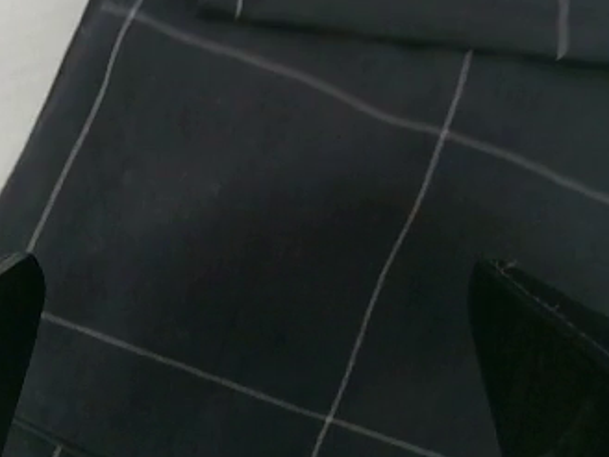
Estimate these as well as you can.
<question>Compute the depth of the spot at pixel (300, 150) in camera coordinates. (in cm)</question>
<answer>20.4</answer>
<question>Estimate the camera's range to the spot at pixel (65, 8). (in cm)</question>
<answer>20.1</answer>
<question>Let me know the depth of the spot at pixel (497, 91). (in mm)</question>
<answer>211</answer>
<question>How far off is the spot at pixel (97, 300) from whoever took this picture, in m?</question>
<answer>0.197</answer>
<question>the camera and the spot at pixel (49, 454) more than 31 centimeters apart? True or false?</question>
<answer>False</answer>
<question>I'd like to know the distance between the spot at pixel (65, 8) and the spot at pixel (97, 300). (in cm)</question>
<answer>8.4</answer>
